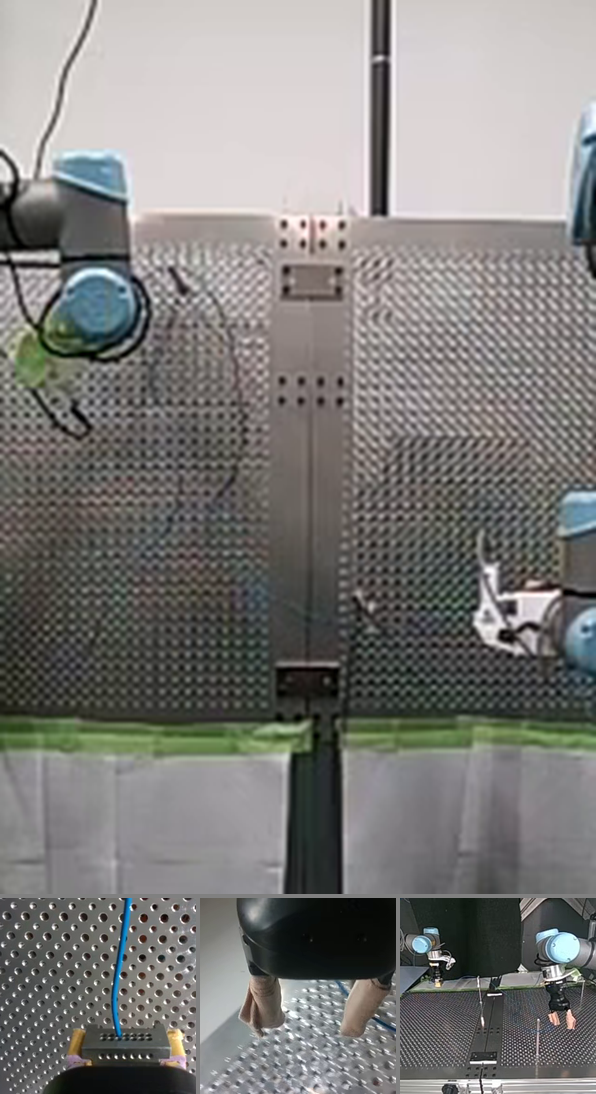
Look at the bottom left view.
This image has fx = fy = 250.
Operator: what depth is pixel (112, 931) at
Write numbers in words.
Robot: twenty-five centimetres
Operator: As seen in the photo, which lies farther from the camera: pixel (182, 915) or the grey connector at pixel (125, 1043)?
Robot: pixel (182, 915)
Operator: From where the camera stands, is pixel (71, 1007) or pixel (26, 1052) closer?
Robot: pixel (71, 1007)
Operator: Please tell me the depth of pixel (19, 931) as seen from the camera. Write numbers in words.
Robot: twenty-seven centimetres
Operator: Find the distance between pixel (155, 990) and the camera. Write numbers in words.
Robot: twenty-seven centimetres
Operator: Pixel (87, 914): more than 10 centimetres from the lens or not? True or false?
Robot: true
